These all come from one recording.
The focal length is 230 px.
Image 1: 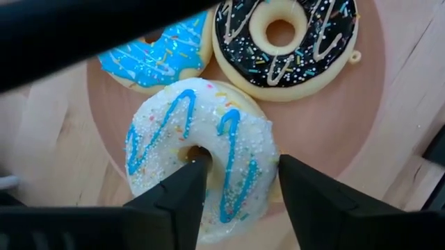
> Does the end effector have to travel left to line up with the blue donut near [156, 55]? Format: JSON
{"value": true}
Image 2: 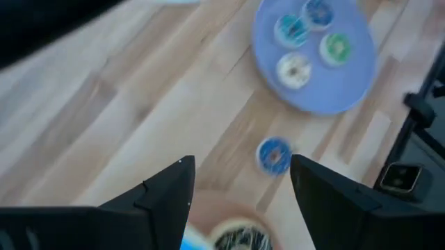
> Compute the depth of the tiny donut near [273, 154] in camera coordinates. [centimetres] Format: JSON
{"value_cm": 28.5}
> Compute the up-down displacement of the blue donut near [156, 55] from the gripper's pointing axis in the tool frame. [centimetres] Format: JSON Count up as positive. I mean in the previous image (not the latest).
{"up_cm": 5.0}
